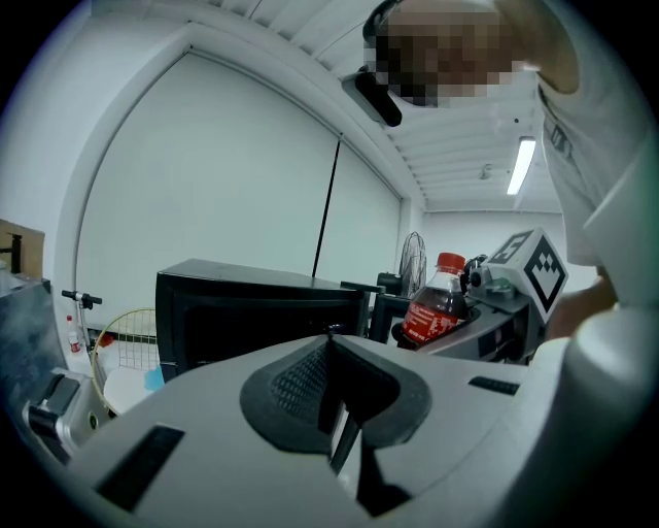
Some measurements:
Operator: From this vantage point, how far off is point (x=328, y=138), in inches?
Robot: That's 53in.
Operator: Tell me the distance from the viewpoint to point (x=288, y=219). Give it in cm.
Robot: 120cm from the camera.
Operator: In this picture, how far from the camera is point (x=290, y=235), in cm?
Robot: Looks like 123cm.
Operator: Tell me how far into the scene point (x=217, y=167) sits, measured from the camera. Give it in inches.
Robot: I'd estimate 31in.
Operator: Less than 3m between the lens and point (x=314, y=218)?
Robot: yes
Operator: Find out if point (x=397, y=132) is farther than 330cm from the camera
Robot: no
